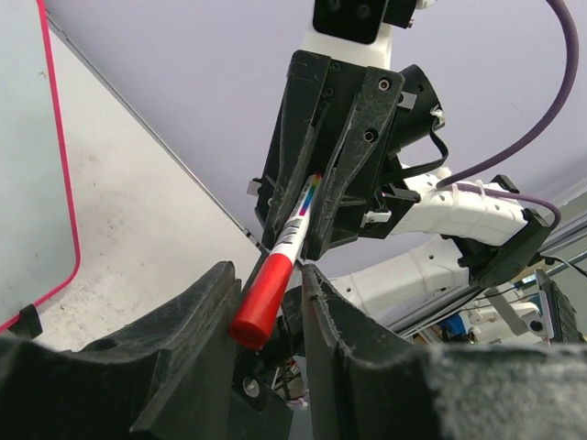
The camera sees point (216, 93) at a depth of 79.1 centimeters.
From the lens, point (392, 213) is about 37.1 centimeters away.
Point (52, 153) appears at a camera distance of 34.9 centimeters.
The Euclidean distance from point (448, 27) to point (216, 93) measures 43.5 centimeters.
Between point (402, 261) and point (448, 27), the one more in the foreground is point (402, 261).
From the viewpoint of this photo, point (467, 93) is 69.3 centimeters away.
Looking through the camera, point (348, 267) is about 89.7 centimeters away.
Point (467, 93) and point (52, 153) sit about 64.1 centimeters from each other.
